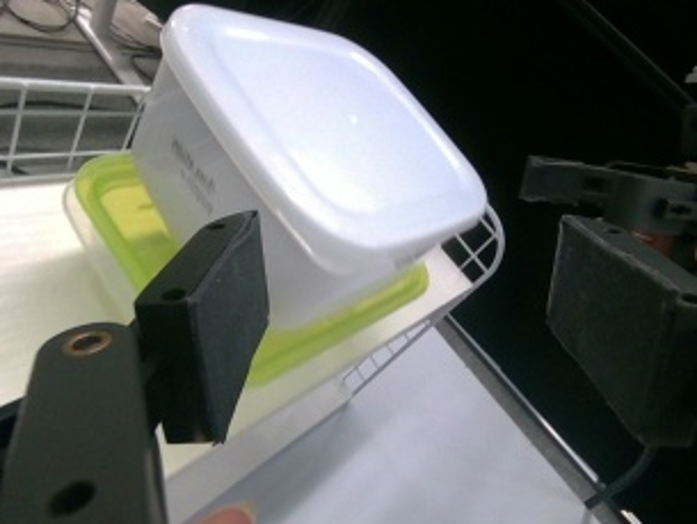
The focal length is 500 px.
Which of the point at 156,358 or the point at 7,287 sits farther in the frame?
the point at 7,287

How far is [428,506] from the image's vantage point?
1.571 ft

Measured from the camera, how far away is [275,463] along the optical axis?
0.428 meters

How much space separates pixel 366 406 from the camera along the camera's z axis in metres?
0.519

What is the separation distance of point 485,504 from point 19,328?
1.578 feet

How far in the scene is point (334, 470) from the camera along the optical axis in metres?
0.453

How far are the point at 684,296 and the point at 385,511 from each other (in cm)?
44.1

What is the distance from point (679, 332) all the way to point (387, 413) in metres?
0.480

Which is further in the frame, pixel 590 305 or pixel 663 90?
pixel 663 90

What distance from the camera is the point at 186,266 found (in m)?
0.085

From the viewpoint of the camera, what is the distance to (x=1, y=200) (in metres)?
0.220

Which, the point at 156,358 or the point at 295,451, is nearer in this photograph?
the point at 156,358

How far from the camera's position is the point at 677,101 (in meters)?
0.975

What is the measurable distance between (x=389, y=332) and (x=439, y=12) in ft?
3.675

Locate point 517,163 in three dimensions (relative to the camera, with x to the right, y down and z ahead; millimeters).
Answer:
(412, -240, 1185)

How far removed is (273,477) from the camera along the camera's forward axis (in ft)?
1.374

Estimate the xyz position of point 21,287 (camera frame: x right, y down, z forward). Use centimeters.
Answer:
(-12.8, 1.0, 20.0)

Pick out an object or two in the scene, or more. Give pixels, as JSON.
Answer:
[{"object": "tub", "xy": [307, 159]}, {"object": "low wire rail", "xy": [17, 113]}, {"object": "green lid", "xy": [396, 298]}]
